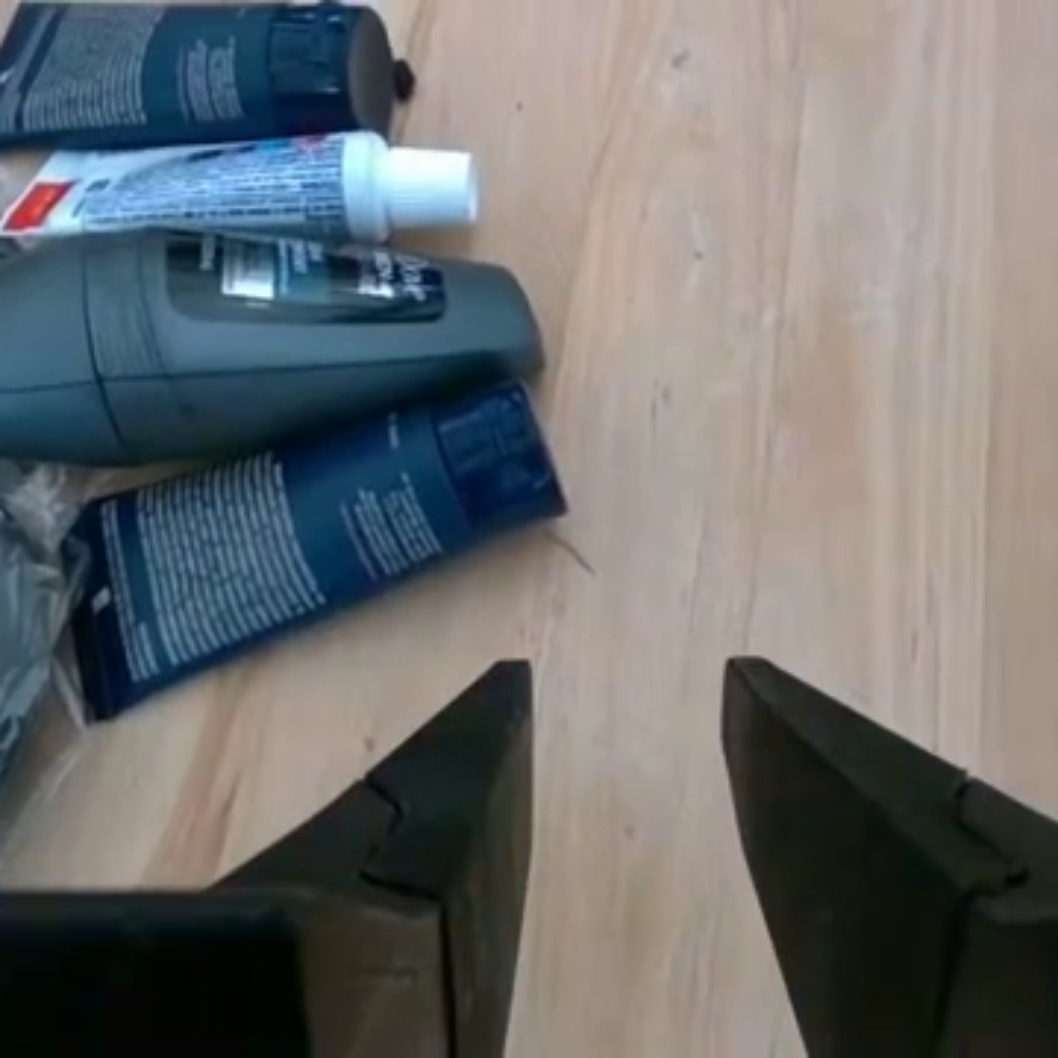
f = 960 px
### Compared to 7 cm, is the dark blue packet located at (251,545) wider? Yes or no?
no

### What is the length of the dark blue packet located at (251,545) at its widest or tallest, whichever is longer? I need it in centimetres. No need to be exact. Just the number.
10

